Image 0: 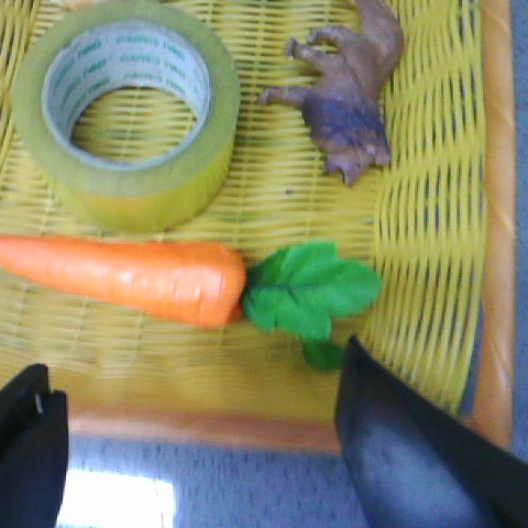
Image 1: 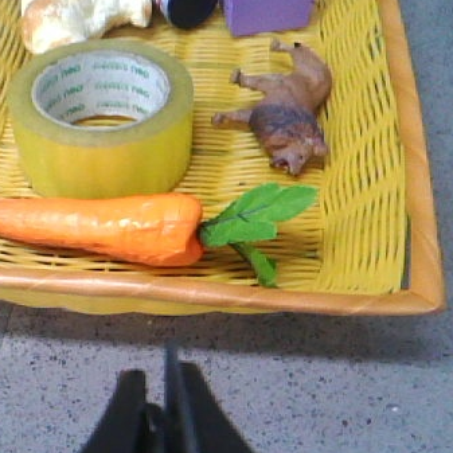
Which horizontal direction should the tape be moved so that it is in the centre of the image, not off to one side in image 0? Right.
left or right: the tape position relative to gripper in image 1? Left.
